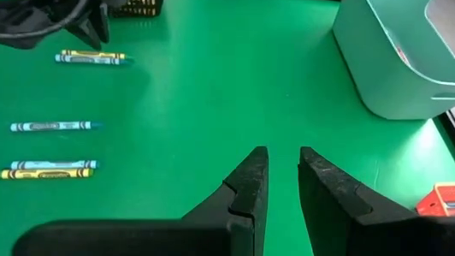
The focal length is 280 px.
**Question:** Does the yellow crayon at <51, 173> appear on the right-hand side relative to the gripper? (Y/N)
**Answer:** N

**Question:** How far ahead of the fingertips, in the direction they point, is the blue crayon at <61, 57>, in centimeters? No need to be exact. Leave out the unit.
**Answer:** 28

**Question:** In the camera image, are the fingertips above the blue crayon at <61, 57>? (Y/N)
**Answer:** N

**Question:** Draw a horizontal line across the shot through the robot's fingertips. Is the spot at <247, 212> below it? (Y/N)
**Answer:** Y

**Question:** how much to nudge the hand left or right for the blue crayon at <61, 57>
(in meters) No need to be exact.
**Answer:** left 0.28

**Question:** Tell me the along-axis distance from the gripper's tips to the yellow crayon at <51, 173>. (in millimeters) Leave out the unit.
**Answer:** 152

